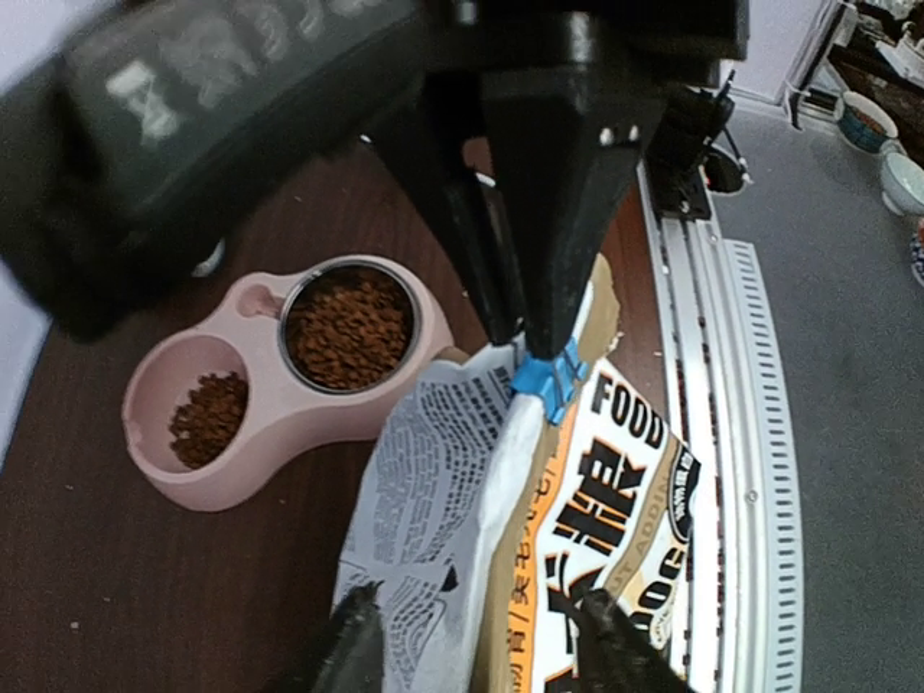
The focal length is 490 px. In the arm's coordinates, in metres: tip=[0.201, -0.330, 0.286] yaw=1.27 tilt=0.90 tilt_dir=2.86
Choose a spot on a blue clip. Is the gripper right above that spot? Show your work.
Blue clip: at (543, 378)
Where the gripper would land: (482, 610)
Error right in the picture ≈ 0.017 m
Error up in the picture ≈ 0.065 m
Picture right, in the arm's axes = (cos(yaw), sin(yaw)) = (cos(1.27), sin(1.27)) = (0.296, 0.955)
Picture up, in the arm's axes = (-sin(yaw), cos(yaw)) = (-0.955, 0.296)
Move = error right × picture right + error up × picture up = 0.017 × (0.296, 0.955) + 0.065 × (-0.955, 0.296) = (-0.057, 0.035) m
Goal = tip + move = (0.201, -0.330) + (-0.057, 0.035) = (0.144, -0.295) m
Distance to move = √((-0.057)² + 0.035²) = 0.067 m
Lined up (within 0.02 m)? 0.067 ≥ 0.02, so no
